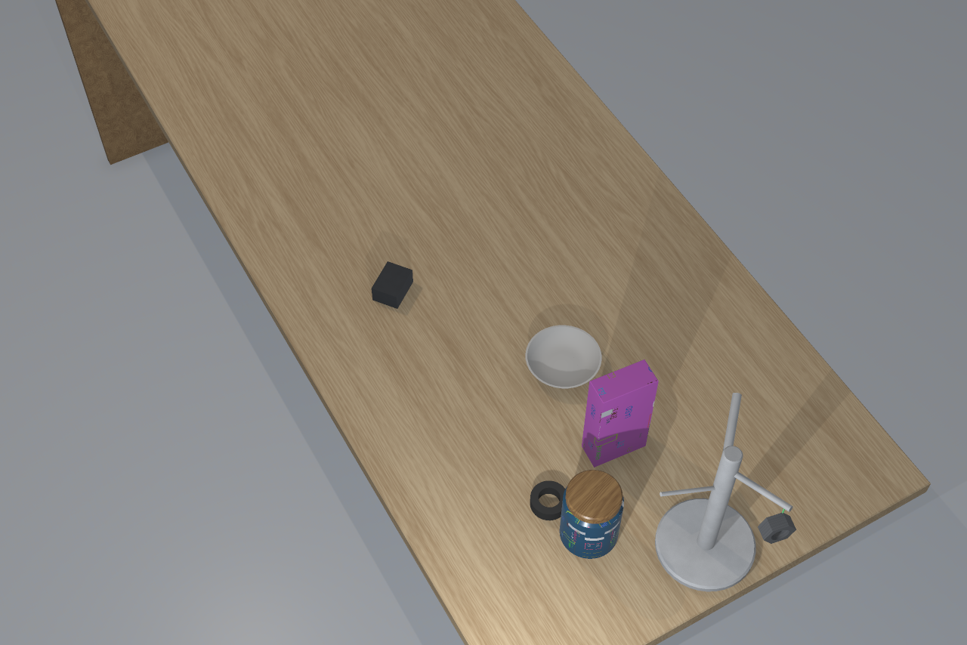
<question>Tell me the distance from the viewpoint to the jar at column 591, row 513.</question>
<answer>6.0 feet</answer>
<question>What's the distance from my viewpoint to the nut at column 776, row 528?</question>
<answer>5.6 feet</answer>
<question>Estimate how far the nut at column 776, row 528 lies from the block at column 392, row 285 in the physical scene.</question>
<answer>2.5 feet</answer>
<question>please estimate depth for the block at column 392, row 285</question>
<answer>7.1 feet</answer>
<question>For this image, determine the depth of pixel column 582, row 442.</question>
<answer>6.6 feet</answer>
